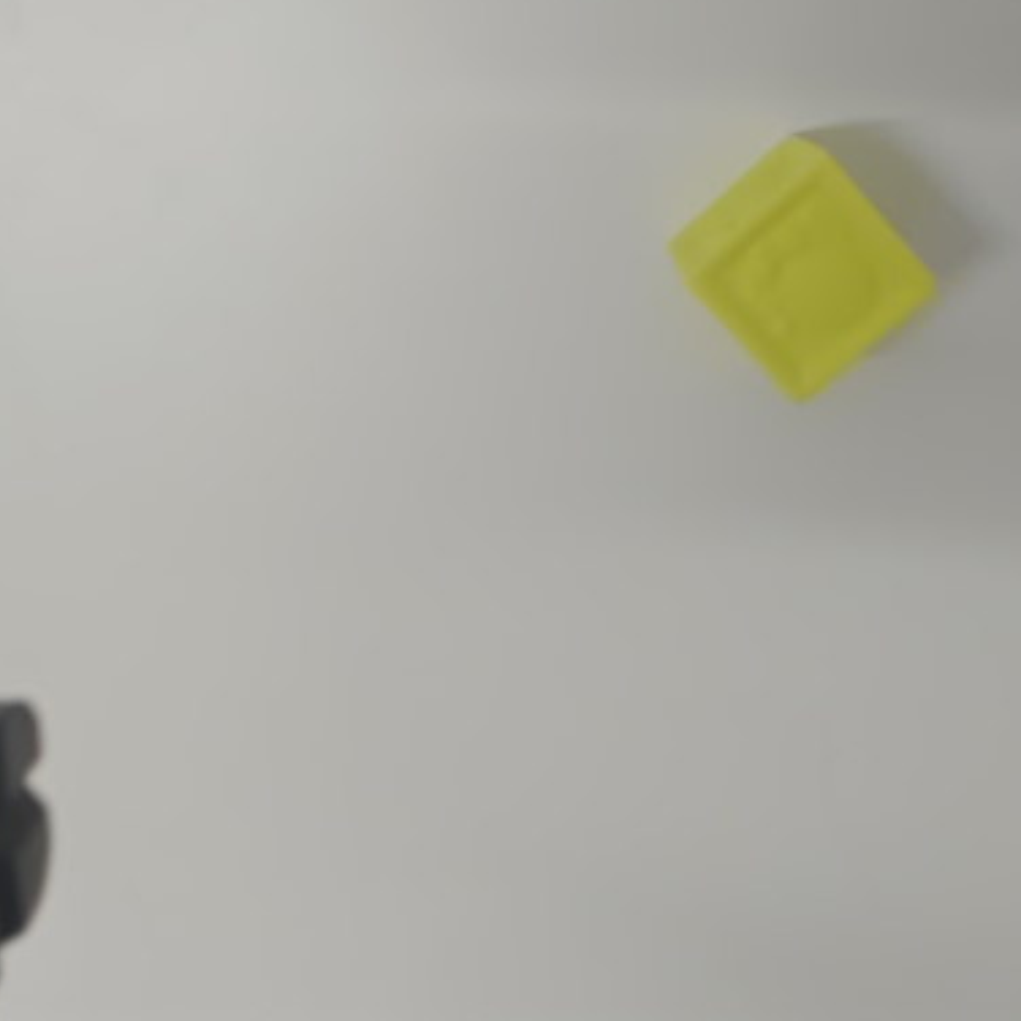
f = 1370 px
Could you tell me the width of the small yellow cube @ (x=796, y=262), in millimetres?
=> 54 mm
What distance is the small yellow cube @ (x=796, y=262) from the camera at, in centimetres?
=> 40 cm
